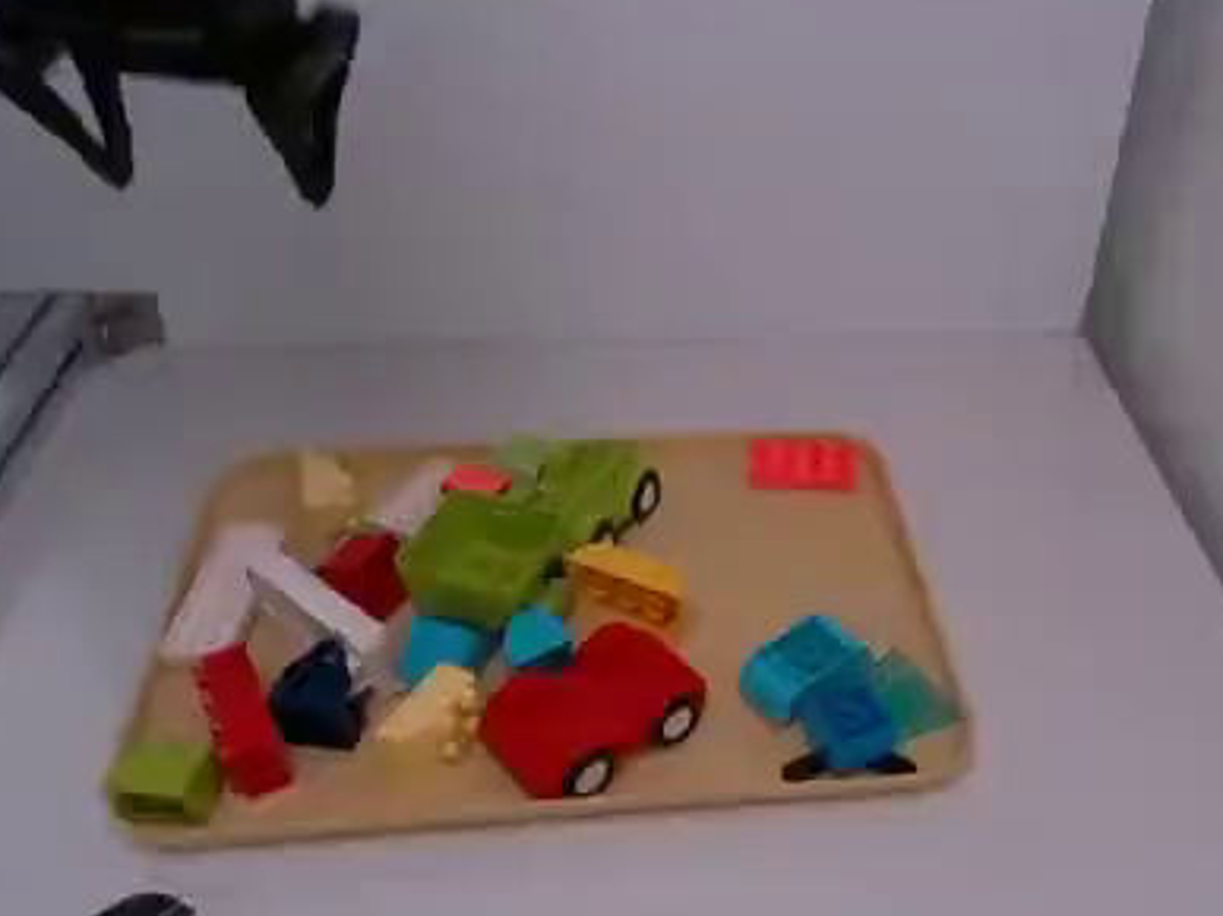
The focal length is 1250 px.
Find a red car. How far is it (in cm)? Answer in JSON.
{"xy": [592, 712], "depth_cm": 54.5}
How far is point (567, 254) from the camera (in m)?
0.809
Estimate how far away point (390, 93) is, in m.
0.732
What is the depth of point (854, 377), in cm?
83.0
